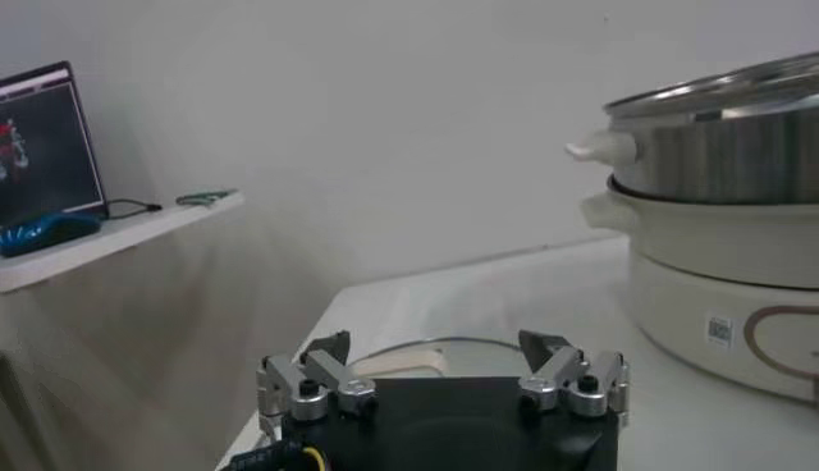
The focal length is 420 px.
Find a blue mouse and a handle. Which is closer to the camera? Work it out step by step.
Blue mouse: pixel (58, 228), depth: about 43.7 cm
Handle: pixel (607, 147), depth: about 34.2 cm
Compare the depths: 34.2 < 43.7
Answer: handle
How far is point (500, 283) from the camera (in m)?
0.624
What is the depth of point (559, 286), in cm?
56.6
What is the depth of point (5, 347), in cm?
95.3
